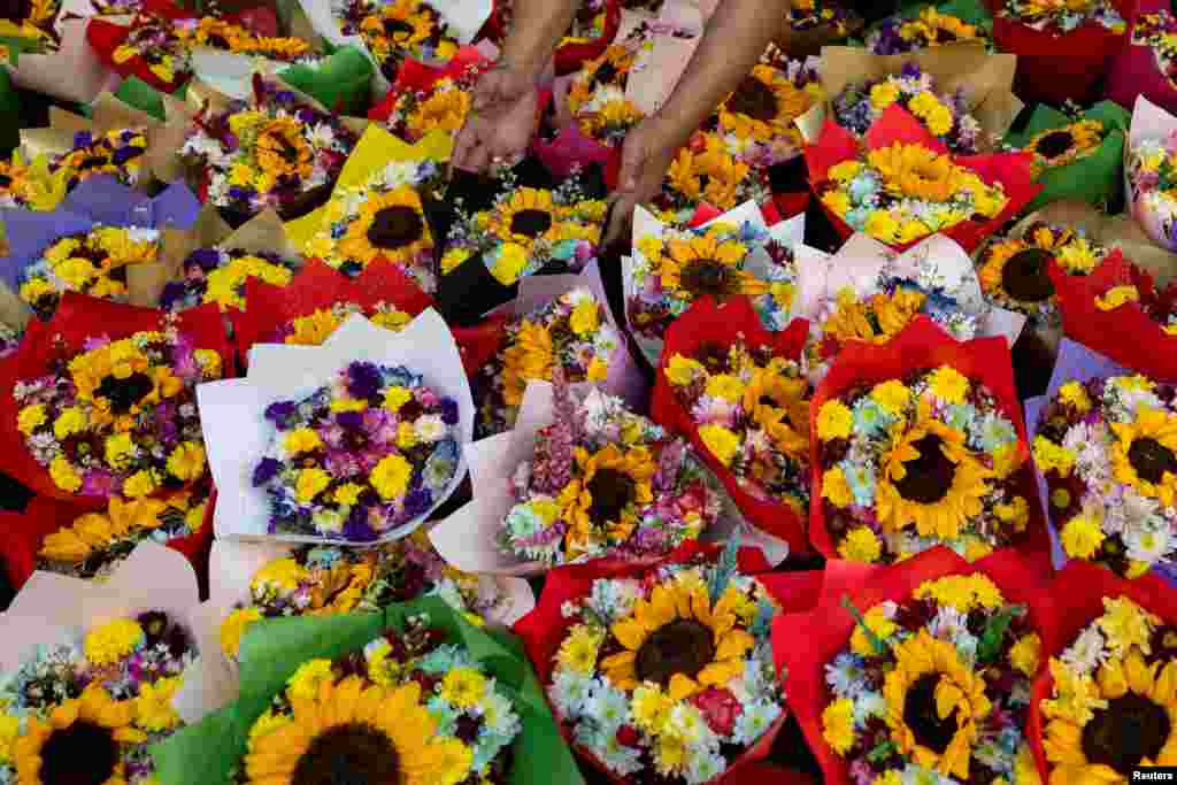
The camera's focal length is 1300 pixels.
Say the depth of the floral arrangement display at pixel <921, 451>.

1088 mm

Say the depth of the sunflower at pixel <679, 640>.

1041 mm

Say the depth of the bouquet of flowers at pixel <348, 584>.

1148 mm

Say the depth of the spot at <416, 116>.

1685 mm

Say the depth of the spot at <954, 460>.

1077 mm

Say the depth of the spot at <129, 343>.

1314 mm

